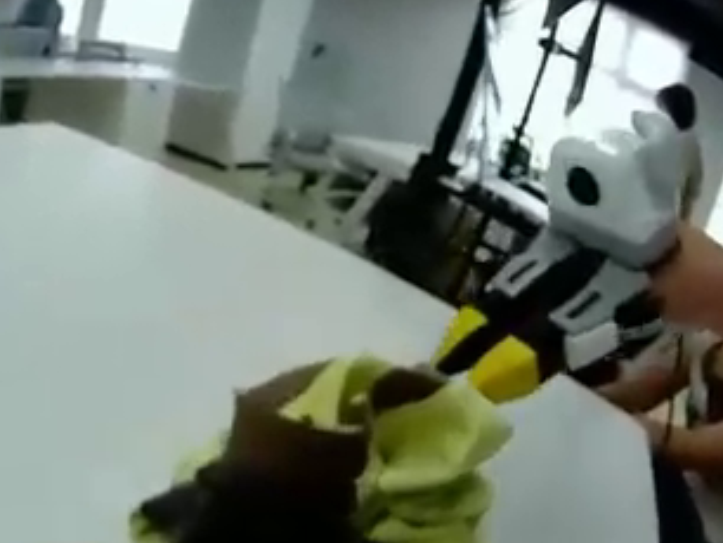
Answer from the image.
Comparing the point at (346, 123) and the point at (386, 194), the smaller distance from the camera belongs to the point at (386, 194).
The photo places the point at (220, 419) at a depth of 0.29 m.
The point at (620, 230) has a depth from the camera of 0.25 m.
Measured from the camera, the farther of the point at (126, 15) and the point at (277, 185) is the point at (126, 15).
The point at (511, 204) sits 0.66 m from the camera.
